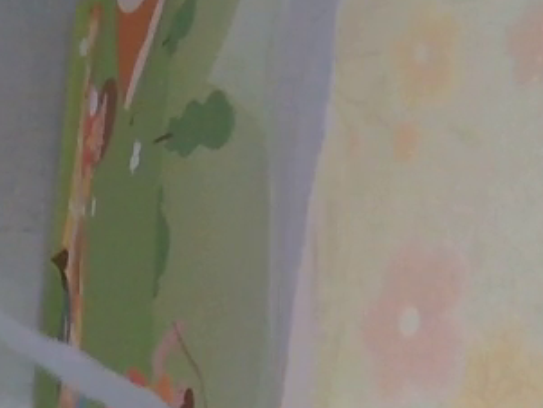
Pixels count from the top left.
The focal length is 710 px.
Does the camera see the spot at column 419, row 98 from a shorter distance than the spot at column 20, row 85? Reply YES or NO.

YES.

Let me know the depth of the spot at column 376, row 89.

228 millimeters.

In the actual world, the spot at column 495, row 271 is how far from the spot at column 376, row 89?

68 millimeters.

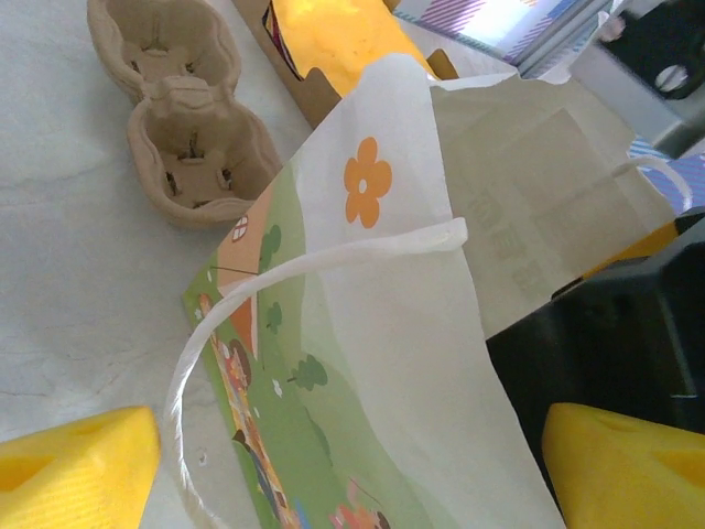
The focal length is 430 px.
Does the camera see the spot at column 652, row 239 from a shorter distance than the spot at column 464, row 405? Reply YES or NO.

NO.

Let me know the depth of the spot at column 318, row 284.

136 millimeters.

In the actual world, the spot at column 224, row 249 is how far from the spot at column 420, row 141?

157 millimeters.

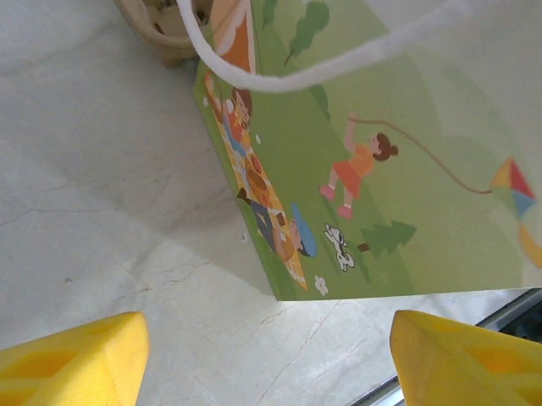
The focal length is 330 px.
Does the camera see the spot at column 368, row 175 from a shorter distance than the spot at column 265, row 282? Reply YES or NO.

YES.

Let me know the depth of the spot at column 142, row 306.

250 millimeters.

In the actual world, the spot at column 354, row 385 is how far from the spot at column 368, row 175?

220 millimeters.

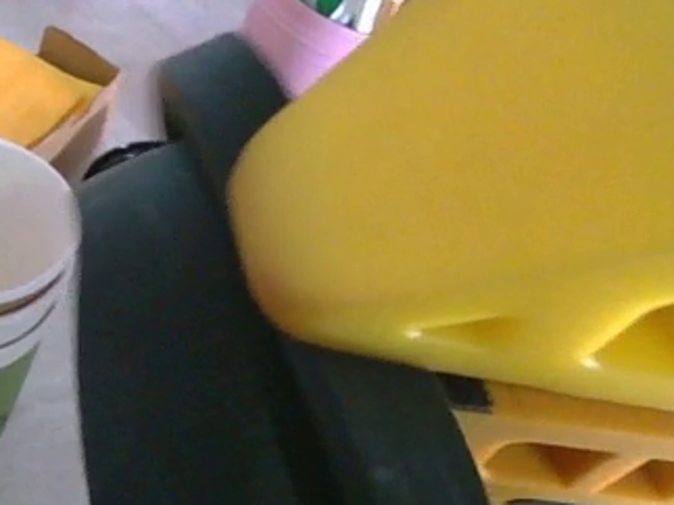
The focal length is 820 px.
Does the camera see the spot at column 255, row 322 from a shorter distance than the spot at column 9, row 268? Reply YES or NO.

YES.

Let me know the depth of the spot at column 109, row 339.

63 millimeters.

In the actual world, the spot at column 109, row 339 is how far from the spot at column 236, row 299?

10 millimeters.

